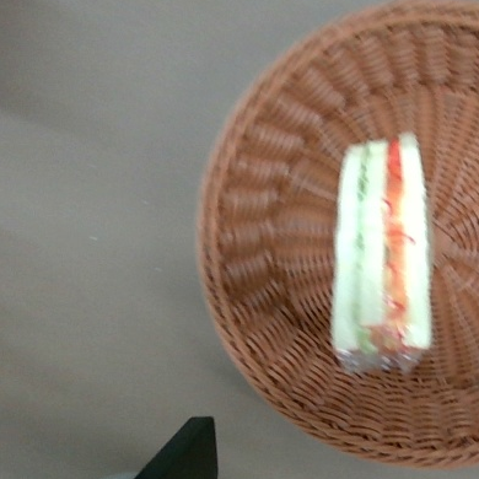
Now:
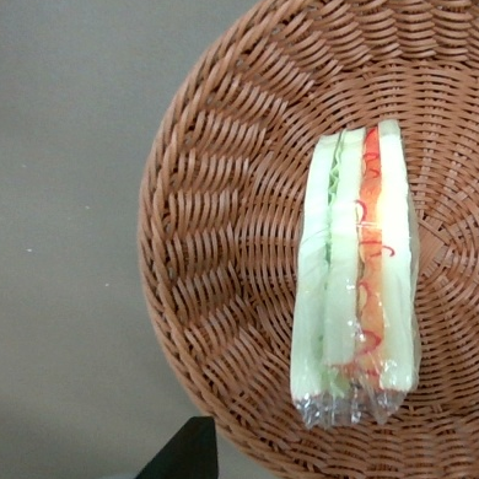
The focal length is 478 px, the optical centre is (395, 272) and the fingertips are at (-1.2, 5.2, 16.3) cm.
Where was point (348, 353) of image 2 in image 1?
[379, 316]
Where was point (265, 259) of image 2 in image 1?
[298, 249]
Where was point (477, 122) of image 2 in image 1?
out of view
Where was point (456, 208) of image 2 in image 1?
[462, 208]
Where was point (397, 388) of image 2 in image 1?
[417, 346]
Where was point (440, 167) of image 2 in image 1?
[449, 174]
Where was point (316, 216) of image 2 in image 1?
[349, 211]
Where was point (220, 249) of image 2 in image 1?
[261, 240]
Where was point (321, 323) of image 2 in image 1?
[355, 294]
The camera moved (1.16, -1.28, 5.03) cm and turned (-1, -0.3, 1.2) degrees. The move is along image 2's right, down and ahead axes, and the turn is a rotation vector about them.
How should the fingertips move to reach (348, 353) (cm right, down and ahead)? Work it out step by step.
Same point in image 1: (379, 316)
Lens distortion: small
Without the rotation = (379, 316) rotated by (1, 0.3, -1.2) degrees = (382, 308)
Parallax in y = 308 - 353 = -45 px
Pixels from centre = 308 - 272 = 36 px
Depth = (focal length * move down - pixels from centre * move ahead) / parallax = (478 * (-1.28) - 36 * 5.03) / (-45) = (-611.84 - 181.08) / (-45) = -792.92 / (-45) = 17.6 cm
Right of the camera = (x - centre x) * depth / focal length = (348 - 395) * 17.6 / 478 = -1.7 cm
Down from the camera = (y - centre y) * depth / focal length = (353 - 272) * 17.6 / 478 = 3.0 cm
Offset = (right, down, depth) - fingertips = (-1.7, 3.0, 17.6) - (-1.2, 5.2, 16.3) = (-0.5, -2.2, 1.3) cm
Between the fingers? no
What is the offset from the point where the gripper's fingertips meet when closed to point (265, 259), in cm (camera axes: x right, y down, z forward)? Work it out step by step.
Same point in image 1: (298, 249)
Lens distortion: small
Without the rotation = (298, 249) rotated by (1, 0.3, -1.2) degrees = (300, 243)
Parallax in x = 300 - 265 = 35 px
Pixels from centre = 300 - 395 = -95 px
Depth = (focal length * move right - pixels from centre * move ahead) / parallax = (478 * 1.16 - (-95) * 5.03) / 35 = (554.48 - (-477.85)) / 35 = 1032.33 / 35 = 29.5 cm
Right of the camera = (x - centre x) * depth / focal length = (265 - 395) * 29.5 / 478 = -8.0 cm
Down from the camera = (y - centre y) * depth / focal length = (259 - 272) * 29.5 / 478 = -0.8 cm
Offset = (right, down, depth) - fingertips = (-8.0, -0.8, 29.5) - (-1.2, 5.2, 16.3) = (-6.8, -6.0, 13.2) cm
Between the fingers? no
